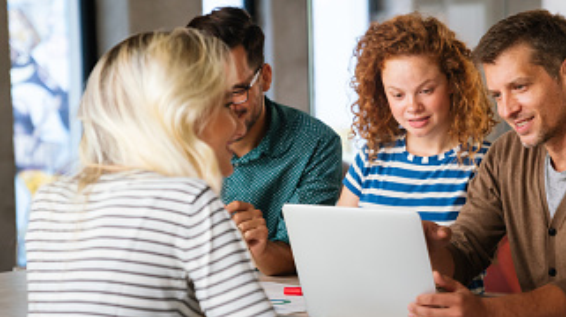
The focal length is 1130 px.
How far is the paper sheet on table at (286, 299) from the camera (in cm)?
233.9
